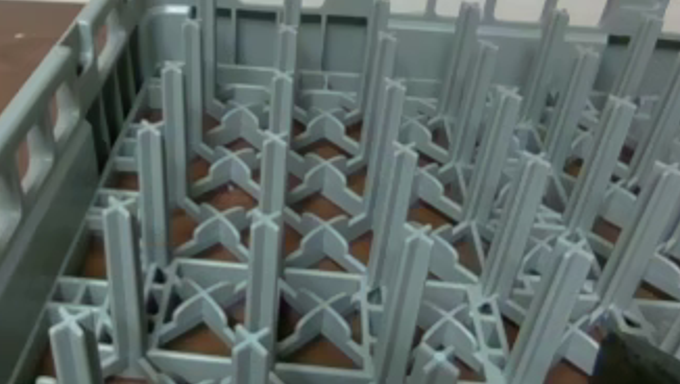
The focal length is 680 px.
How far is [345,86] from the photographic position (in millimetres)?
478

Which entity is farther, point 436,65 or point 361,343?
point 436,65

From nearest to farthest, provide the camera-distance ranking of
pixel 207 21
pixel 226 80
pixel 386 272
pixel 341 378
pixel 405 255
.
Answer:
pixel 405 255, pixel 341 378, pixel 386 272, pixel 207 21, pixel 226 80

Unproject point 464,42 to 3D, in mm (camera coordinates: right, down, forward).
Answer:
(80, -98, 453)

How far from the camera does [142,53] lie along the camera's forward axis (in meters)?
0.44

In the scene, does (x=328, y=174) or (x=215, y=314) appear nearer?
(x=215, y=314)

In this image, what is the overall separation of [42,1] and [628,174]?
492 millimetres

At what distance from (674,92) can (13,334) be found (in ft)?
1.23

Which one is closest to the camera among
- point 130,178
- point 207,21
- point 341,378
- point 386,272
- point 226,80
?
point 341,378

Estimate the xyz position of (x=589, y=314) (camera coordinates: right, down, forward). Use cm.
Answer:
(11.0, 5.4, 32.6)

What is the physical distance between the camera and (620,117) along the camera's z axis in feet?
1.07

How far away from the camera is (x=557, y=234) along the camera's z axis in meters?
0.37

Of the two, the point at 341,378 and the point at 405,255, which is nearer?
the point at 405,255

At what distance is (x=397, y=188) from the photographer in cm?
28.9

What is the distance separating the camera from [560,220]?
14.84 inches

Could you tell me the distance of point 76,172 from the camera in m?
0.32

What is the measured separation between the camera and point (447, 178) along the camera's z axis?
40.7 centimetres

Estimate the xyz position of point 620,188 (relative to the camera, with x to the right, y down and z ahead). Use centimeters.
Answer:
(15.0, -0.3, 39.1)

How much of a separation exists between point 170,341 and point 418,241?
123 millimetres

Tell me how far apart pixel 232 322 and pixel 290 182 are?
11.1 cm

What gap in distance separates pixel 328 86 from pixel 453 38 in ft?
0.29

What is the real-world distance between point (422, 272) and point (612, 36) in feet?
1.01

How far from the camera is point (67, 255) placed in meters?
0.31
